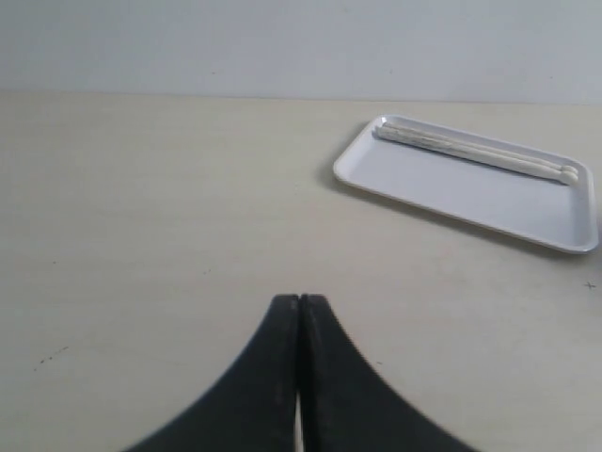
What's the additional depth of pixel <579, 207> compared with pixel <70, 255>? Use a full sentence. Measured from the camera, pixel <579, 207> sits behind pixel <70, 255> by 4.1 inches.
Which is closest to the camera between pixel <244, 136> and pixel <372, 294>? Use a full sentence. Comparing pixel <244, 136> and pixel <372, 294>, the smaller distance from the camera belongs to pixel <372, 294>.
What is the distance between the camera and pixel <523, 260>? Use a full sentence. The estimated depth of pixel <523, 260> from the camera is 16.1 inches.
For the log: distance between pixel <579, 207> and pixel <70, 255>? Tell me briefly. Straight-line distance, pixel <579, 207> to pixel <70, 255>: 19.2 inches.
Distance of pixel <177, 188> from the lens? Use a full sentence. The estimated depth of pixel <177, 188> from the camera is 18.3 inches.
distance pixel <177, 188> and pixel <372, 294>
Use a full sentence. Between pixel <177, 188> and pixel <372, 294>, the distance is 8.8 inches.
